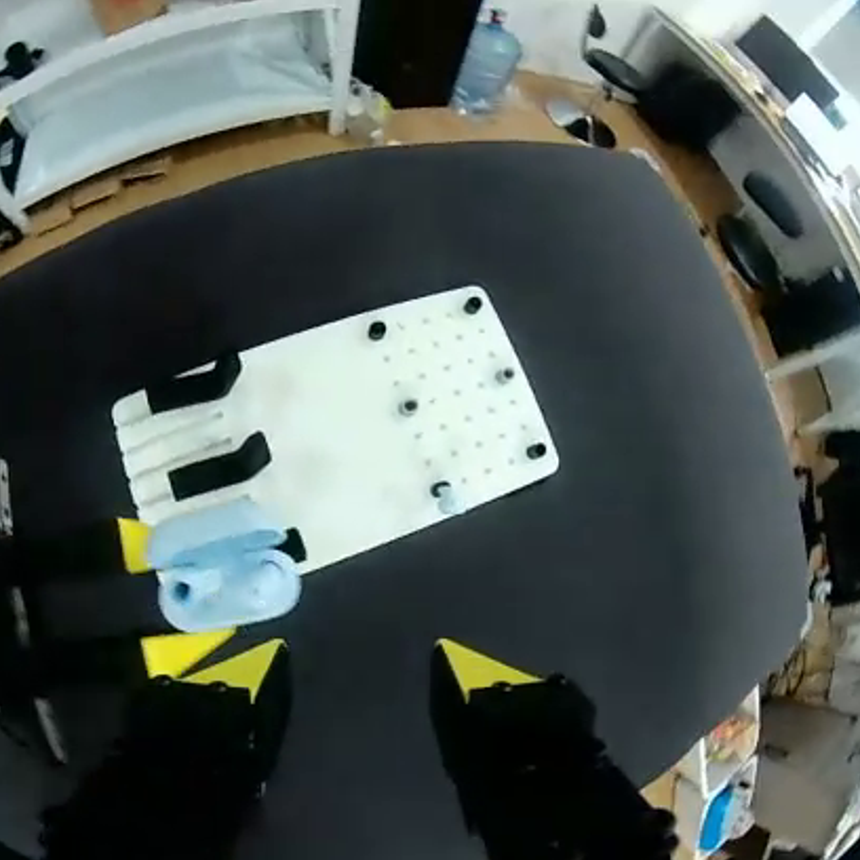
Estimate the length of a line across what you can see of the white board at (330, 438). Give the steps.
True size ≈ 15.6 cm
Edges: (293, 336), (370, 546)
Size in pixels = √((370 - 293)² + (546 - 336)²) = 224 px
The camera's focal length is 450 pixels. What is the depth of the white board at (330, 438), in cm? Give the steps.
Distance = focal length × true size / size in pixels = 450 × 15.6 / 224 = 31.3 cm
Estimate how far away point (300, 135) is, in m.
1.142
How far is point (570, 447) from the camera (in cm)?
32.7
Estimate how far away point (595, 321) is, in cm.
34.5
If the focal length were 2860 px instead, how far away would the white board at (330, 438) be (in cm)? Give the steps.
Distance = focal length × true size / size in pixels = 2860 × 15.6 / 224 = 199.2 cm
